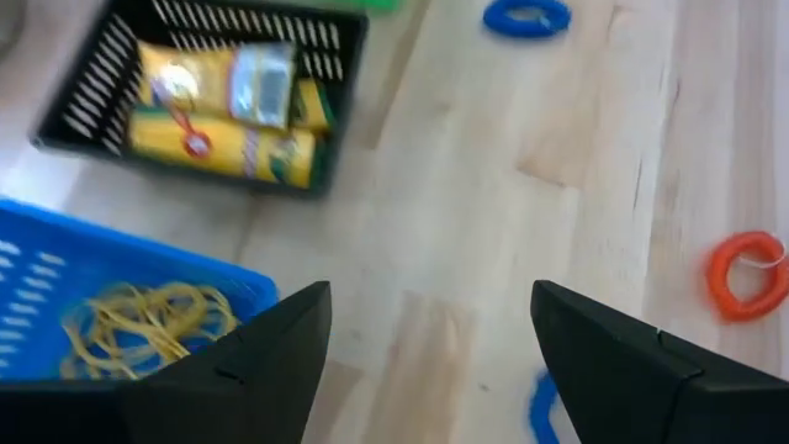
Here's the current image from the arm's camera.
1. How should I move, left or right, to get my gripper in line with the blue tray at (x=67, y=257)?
Aligning the TCP with the blue tray at (x=67, y=257) requires a shift to the left.
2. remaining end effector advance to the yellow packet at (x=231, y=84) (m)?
The forward offset of the yellow packet at (x=231, y=84) from the gripper's fingertips along the tool axis is 0.127m.
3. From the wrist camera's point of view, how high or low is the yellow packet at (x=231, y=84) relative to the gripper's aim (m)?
The vertical component of the yellow packet at (x=231, y=84)'s offset from the gripper axis, in the wrist image, is 0.054m up.
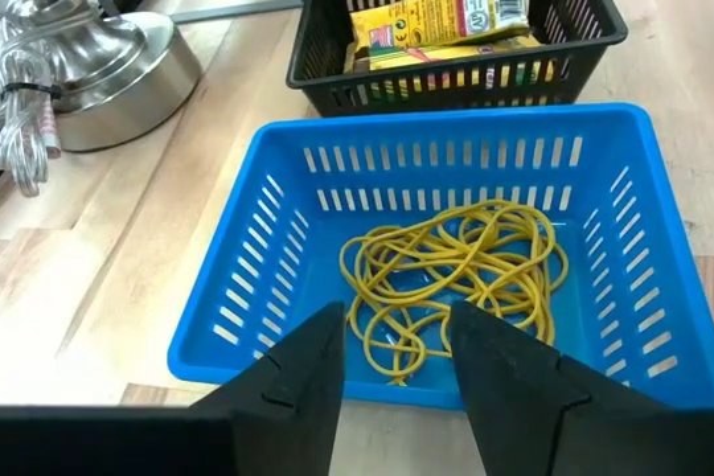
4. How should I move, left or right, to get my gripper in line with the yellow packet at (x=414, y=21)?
Aligning the TCP with the yellow packet at (x=414, y=21) requires a shift to the right.
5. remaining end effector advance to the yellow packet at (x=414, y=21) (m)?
The forward offset of the yellow packet at (x=414, y=21) from the gripper's fingertips along the tool axis is 0.161m.
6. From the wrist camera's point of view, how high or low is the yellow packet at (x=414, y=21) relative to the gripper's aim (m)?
The vertical component of the yellow packet at (x=414, y=21)'s offset from the gripper axis, in the wrist image, is 0.089m up.
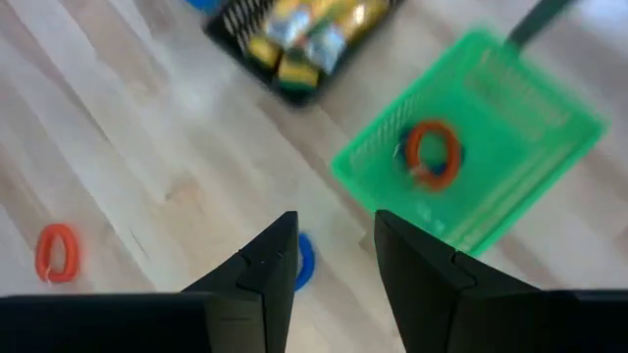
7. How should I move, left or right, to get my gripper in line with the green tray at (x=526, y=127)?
Aligning the TCP with the green tray at (x=526, y=127) requires a shift to the right.
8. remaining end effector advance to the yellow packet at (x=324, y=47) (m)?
The forward offset of the yellow packet at (x=324, y=47) from the gripper's fingertips along the tool axis is 0.187m.
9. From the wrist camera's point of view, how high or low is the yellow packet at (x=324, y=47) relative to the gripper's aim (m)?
The vertical component of the yellow packet at (x=324, y=47)'s offset from the gripper axis, in the wrist image, is 0.061m up.
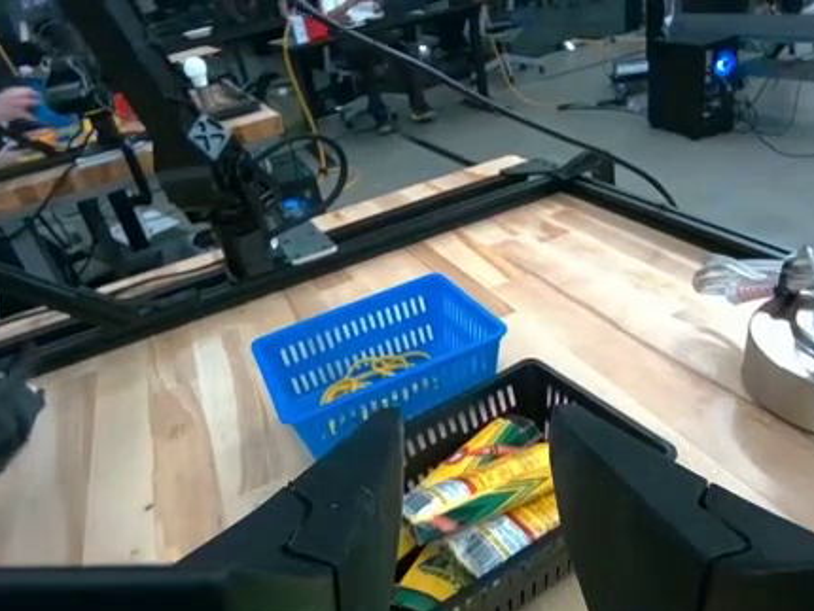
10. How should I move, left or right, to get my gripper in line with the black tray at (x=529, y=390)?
Aligning the TCP with the black tray at (x=529, y=390) requires a shift to the right.
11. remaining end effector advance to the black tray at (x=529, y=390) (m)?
The forward offset of the black tray at (x=529, y=390) from the gripper's fingertips along the tool axis is 0.237m.
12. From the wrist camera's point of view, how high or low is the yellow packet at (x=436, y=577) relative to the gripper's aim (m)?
The vertical component of the yellow packet at (x=436, y=577)'s offset from the gripper axis, in the wrist image, is 0.154m down.
